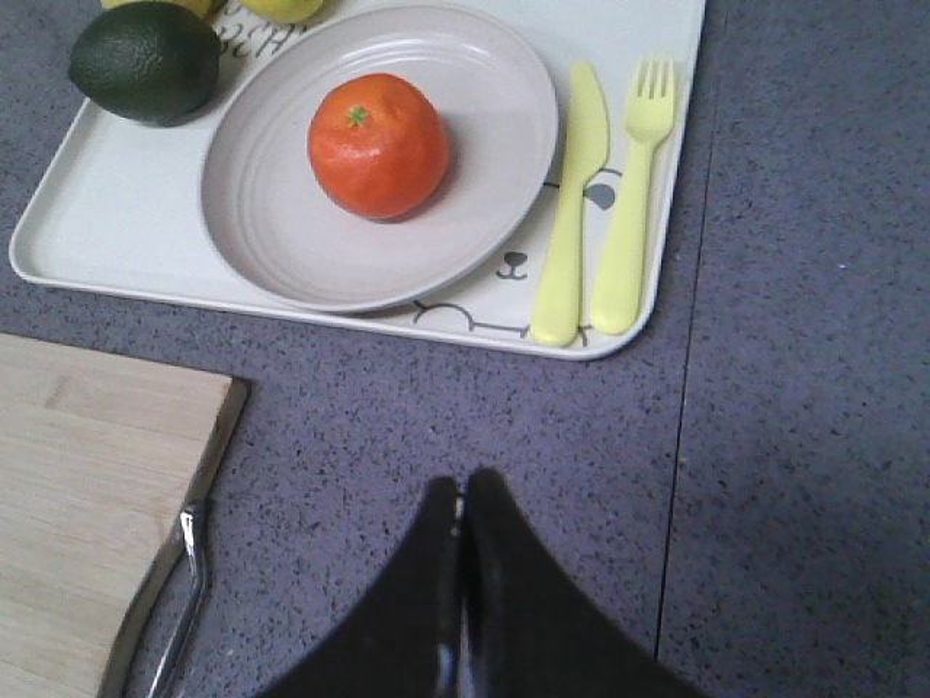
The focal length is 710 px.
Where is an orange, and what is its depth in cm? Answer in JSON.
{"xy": [378, 147], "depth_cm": 34.3}
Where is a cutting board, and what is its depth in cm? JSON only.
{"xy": [73, 509], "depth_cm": 34.4}
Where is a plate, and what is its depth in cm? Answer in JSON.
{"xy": [480, 188], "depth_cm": 38.7}
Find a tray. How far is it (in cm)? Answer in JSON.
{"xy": [102, 218], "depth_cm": 44.1}
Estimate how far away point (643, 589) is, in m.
0.288
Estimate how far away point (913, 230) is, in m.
0.327
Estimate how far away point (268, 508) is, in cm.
33.9
